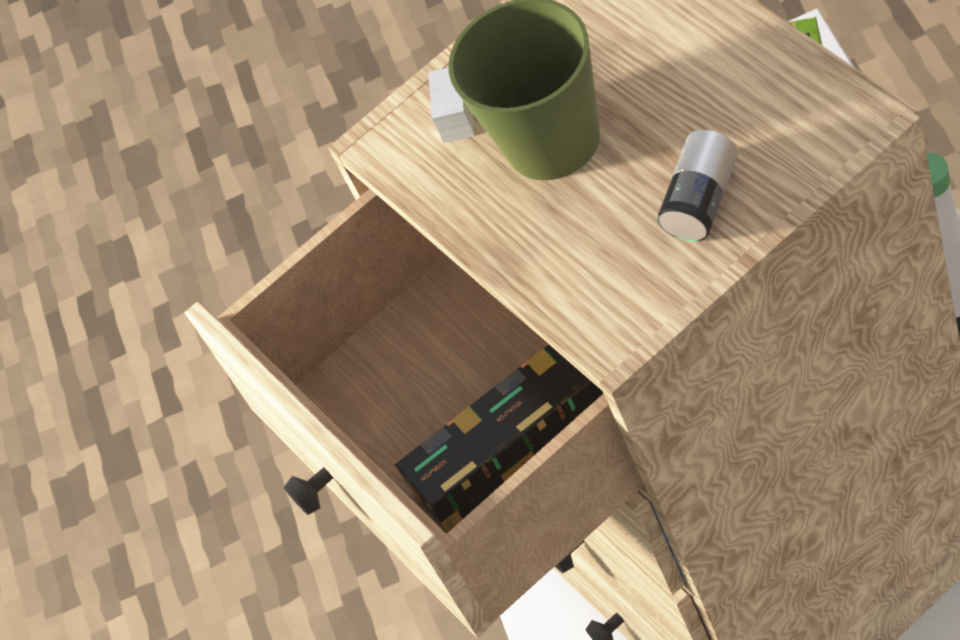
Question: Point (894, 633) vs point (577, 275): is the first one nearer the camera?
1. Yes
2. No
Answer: 2. No

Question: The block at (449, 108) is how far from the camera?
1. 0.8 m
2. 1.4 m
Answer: 2. 1.4 m

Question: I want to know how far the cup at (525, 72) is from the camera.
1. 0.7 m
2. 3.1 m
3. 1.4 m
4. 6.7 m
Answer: 3. 1.4 m

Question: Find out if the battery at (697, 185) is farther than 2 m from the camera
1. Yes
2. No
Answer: 2. No

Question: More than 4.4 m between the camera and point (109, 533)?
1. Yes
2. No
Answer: 2. No

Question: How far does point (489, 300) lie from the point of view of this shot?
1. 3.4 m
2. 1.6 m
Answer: 2. 1.6 m

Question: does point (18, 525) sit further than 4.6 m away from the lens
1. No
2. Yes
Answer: 1. No

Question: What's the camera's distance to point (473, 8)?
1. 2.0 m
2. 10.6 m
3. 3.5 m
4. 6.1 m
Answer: 3. 3.5 m

